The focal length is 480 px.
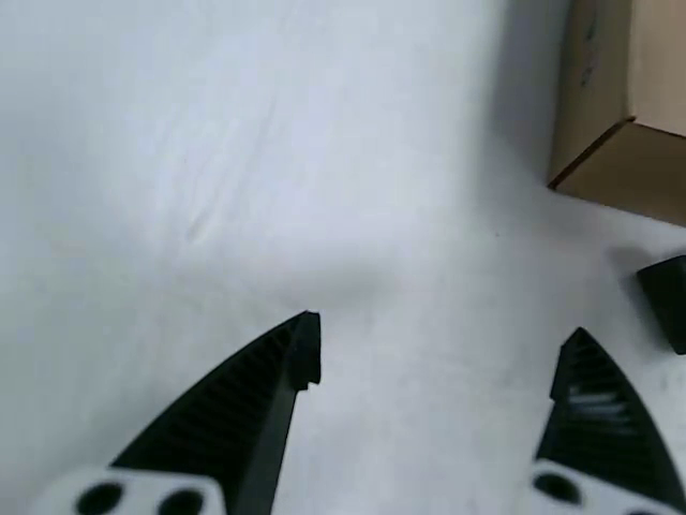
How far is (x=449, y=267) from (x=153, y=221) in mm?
117

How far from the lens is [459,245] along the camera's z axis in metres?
0.196

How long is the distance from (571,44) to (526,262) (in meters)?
0.108

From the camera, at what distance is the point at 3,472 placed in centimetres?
15.3

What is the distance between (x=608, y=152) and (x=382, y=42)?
11.3 cm

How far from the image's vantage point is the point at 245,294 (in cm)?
18.0

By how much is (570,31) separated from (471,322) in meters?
0.152

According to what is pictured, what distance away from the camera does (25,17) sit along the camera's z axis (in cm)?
21.5

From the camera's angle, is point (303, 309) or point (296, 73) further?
point (296, 73)

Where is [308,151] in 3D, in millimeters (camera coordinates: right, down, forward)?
(-15, -45, 204)

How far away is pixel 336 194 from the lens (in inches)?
7.81

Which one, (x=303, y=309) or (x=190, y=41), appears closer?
(x=303, y=309)

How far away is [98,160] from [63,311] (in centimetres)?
6.1

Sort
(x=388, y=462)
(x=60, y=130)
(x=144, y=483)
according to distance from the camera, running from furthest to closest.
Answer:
(x=60, y=130) → (x=388, y=462) → (x=144, y=483)

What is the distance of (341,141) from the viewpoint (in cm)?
20.7

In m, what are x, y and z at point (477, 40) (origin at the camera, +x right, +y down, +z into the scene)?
(0.065, -0.105, 0.235)

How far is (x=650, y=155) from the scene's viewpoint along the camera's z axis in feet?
0.567

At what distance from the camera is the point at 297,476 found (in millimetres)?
161

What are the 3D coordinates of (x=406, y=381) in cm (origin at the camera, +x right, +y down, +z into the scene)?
(2.3, 4.5, 17.5)

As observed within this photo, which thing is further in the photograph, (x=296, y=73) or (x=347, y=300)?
(x=296, y=73)

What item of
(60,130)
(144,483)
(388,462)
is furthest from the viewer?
(60,130)

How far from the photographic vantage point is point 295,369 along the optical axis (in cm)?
11.6

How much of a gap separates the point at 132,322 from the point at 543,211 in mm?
169
